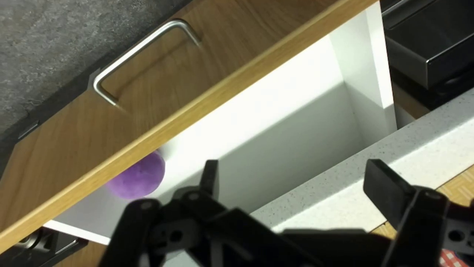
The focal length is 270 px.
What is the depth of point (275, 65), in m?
0.199
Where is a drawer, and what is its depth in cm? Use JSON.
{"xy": [222, 87], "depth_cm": 20.0}
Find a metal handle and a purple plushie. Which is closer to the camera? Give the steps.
Metal handle: pixel (137, 51), depth ≈ 24.0 cm
Purple plushie: pixel (139, 176), depth ≈ 33.1 cm
Depths: 24.0 < 33.1
Answer: metal handle
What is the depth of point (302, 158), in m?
0.487
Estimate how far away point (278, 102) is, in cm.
39.1
